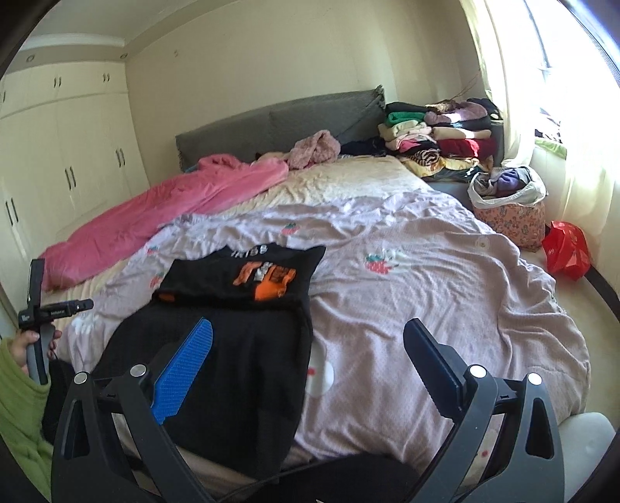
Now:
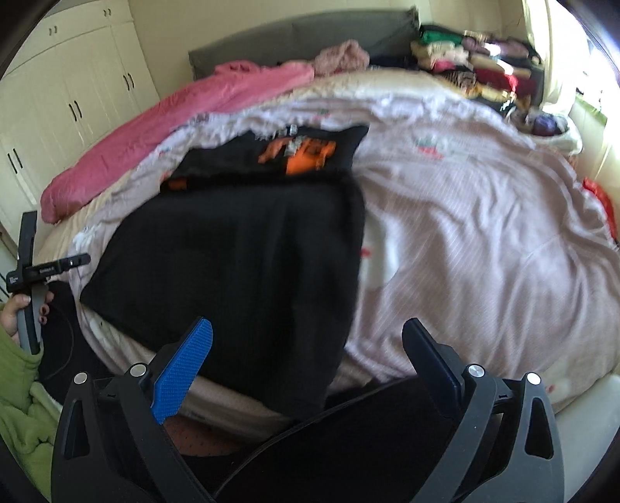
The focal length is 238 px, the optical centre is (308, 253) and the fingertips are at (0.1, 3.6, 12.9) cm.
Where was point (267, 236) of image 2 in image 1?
[240, 358]
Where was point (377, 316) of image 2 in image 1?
[317, 417]
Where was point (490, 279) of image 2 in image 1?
[409, 383]
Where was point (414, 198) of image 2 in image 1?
[352, 323]
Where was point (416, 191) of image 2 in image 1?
[355, 316]
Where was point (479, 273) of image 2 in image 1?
[398, 380]
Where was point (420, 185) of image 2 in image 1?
[360, 309]
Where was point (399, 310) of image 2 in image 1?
[334, 412]
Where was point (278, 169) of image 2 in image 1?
[248, 294]
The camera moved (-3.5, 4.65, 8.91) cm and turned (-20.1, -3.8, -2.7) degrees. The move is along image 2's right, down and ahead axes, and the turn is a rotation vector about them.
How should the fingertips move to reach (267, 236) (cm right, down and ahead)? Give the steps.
Match in image 1: (240, 358)
Lens distortion: too large to triangulate
Estimated depth: about 24.2 cm
Right of the camera = (x - centre x) * depth / focal length = (267 - 308) * 24.2 / 238 = -4.2 cm
Down from the camera = (y - centre y) * depth / focal length = (236 - 253) * 24.2 / 238 = -1.7 cm
From the fingertips = (right, down, depth) - fingertips = (-4.2, -1.7, 24.2) - (0.1, 3.6, 12.9) = (-4.3, -5.3, 11.3) cm
Would the fingertips close on that exact spot? no
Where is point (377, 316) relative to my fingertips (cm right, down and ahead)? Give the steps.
Match in image 1: (317, 417)
Lens distortion: too large to triangulate
Estimated depth: about 18.0 cm
Right of the camera: about 5.5 cm
Down from the camera: about 5.0 cm
From the fingertips = (right, down, depth) - fingertips = (5.5, 5.0, 18.0) - (0.1, 3.6, 12.9) = (5.4, 1.4, 5.1) cm
Would the fingertips close on that exact spot? no
